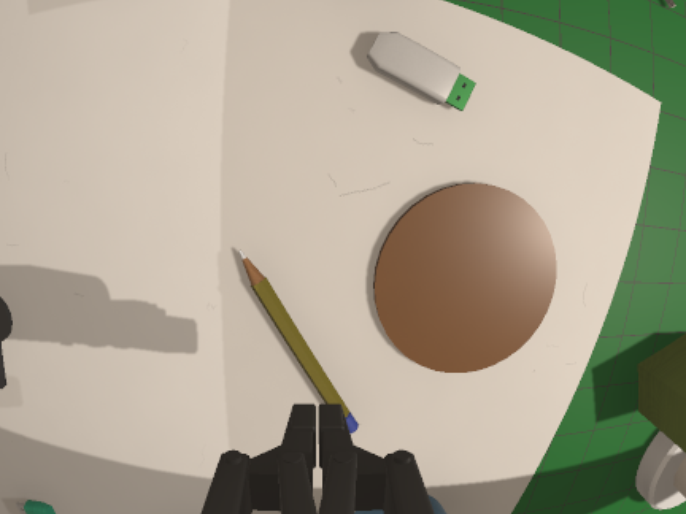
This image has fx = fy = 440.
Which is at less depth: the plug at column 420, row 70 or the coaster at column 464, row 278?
plug
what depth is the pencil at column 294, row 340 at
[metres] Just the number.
0.189
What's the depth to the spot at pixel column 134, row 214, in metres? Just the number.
0.178
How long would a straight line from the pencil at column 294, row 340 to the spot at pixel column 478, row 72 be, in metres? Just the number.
0.143
